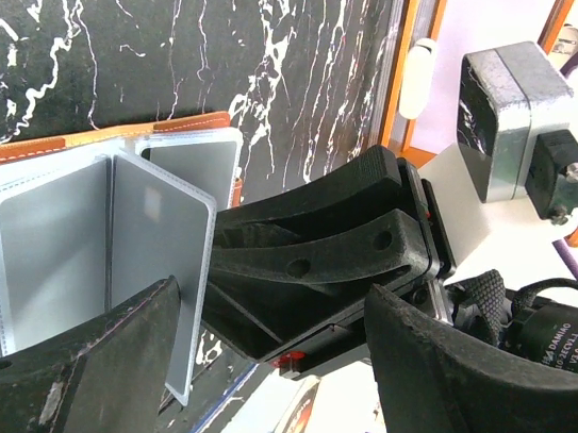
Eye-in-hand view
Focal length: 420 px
depth from camera for pixel 168,68
Answer:
From the lens, pixel 168,68 is about 180 millimetres away.
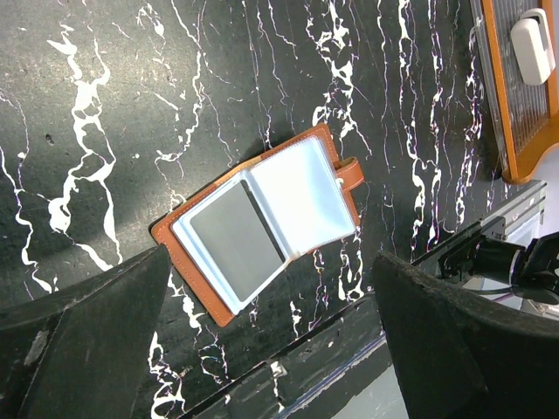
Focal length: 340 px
depth from camera for pixel 143,232
Answer:
From the lens, pixel 143,232 is about 232 millimetres away.
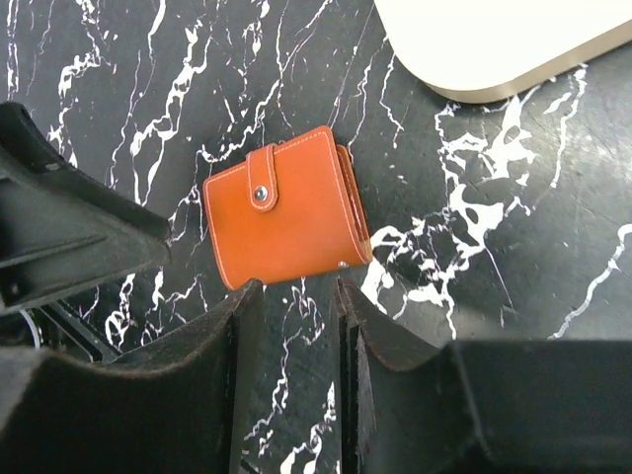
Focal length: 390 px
depth from camera for pixel 348,62
Answer:
From the lens, pixel 348,62 is about 221 millimetres away.
